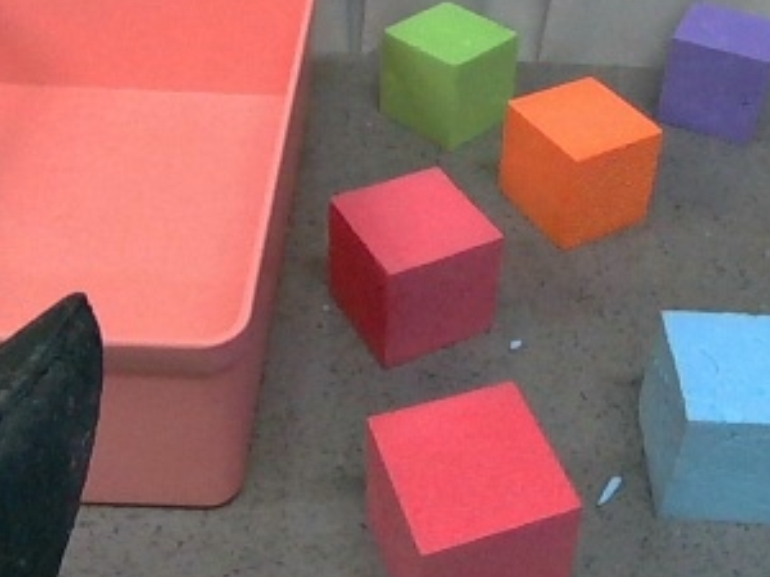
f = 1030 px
Judging by eye, the blue block seen at column 740, row 421 is 15.1 inches from the camera.
A grasp on the purple cube seen at column 722, row 55 requires a jaw opening of about 2.5 inches.
In the real scene, the purple cube seen at column 722, row 55 and the pink cube seen at column 414, row 255 are separated by 11.1 inches, point to point.
